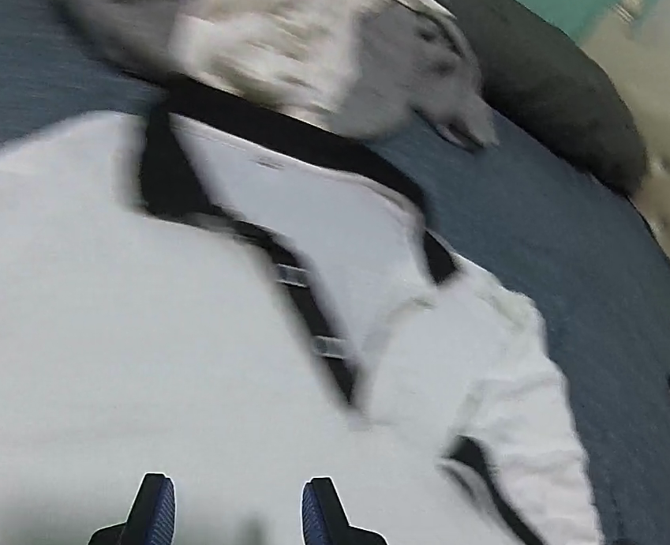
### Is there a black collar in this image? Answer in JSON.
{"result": true}

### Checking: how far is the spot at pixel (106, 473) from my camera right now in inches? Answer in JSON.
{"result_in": 5.9}

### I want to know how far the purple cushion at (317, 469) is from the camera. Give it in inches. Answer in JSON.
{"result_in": null}

